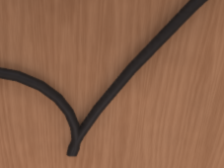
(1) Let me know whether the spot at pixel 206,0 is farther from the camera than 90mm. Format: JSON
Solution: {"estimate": true}
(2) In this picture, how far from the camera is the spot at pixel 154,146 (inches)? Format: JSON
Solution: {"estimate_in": 8.2}
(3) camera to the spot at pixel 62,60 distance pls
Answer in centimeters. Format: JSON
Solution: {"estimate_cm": 18.0}
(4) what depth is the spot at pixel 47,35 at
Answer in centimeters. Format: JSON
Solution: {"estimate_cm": 17.3}
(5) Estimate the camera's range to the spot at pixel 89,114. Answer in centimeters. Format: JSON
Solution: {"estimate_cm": 18.9}
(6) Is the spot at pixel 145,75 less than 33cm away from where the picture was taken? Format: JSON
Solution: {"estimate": true}
